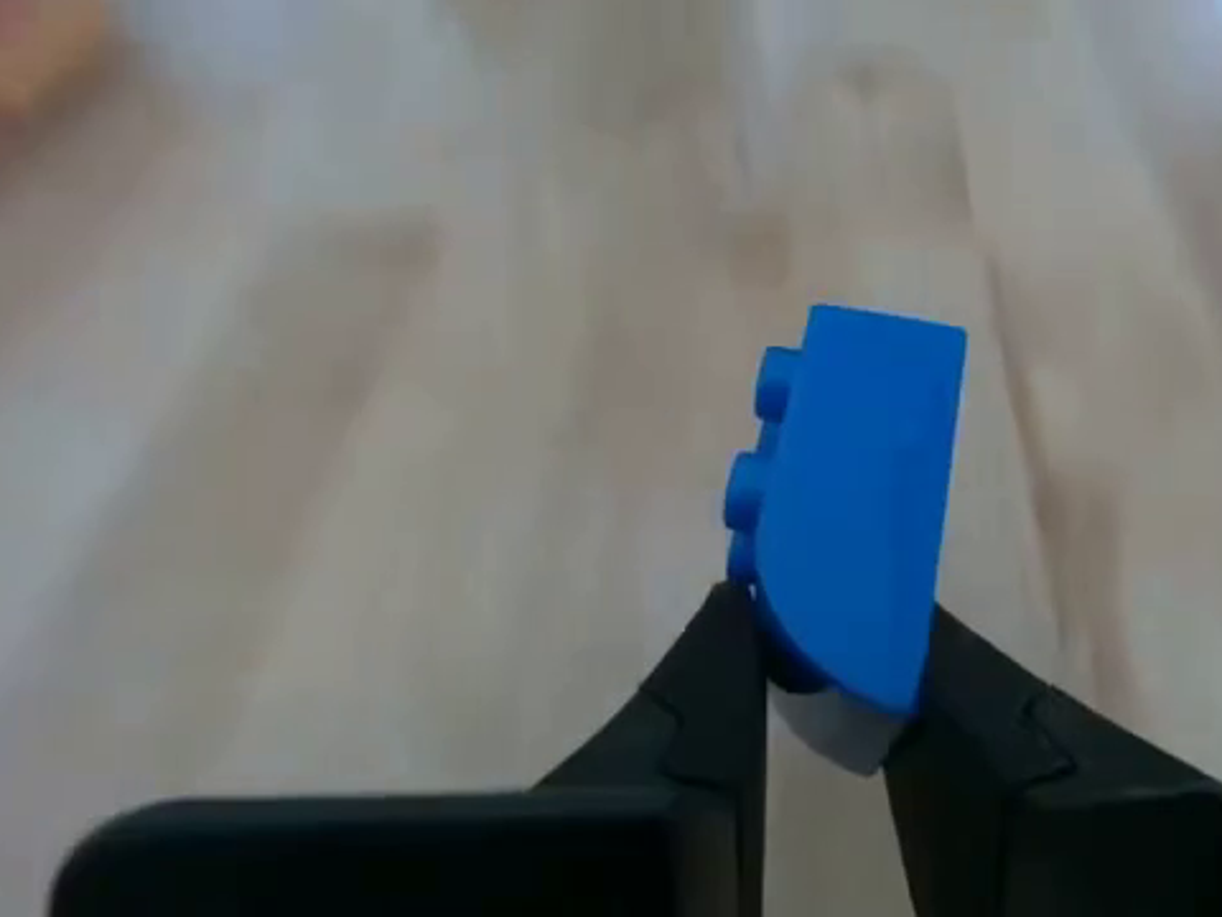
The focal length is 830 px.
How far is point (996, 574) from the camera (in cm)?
14.5
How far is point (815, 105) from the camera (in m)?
0.236
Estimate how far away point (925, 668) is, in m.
0.080
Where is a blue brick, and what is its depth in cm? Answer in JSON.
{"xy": [859, 500], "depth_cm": 9.3}
